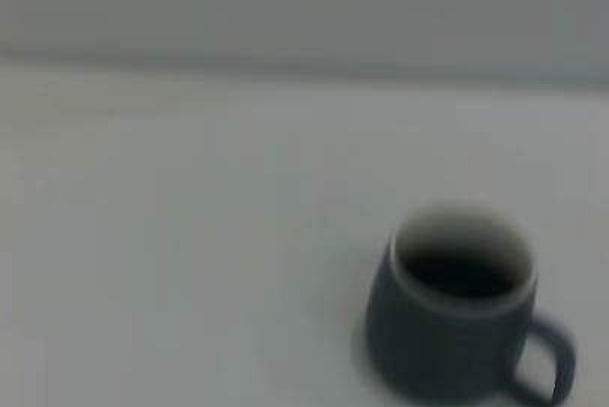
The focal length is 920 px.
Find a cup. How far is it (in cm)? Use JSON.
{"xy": [456, 311], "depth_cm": 47.2}
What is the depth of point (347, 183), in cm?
66.7
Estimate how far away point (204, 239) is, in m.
0.622
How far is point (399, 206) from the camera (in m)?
0.653
